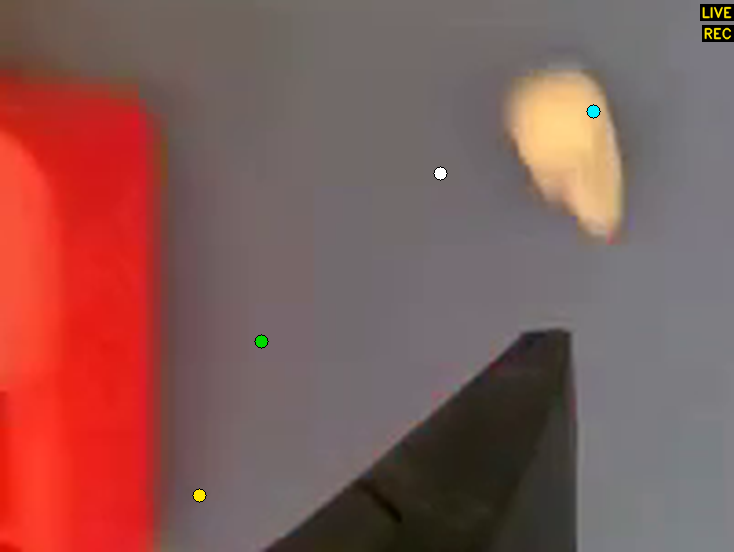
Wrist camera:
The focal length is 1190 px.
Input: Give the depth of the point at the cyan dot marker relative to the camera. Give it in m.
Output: 0.172 m
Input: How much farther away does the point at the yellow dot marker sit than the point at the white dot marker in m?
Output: 0.035 m
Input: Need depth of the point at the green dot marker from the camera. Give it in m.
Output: 0.213 m
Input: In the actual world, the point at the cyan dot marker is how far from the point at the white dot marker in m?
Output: 0.031 m
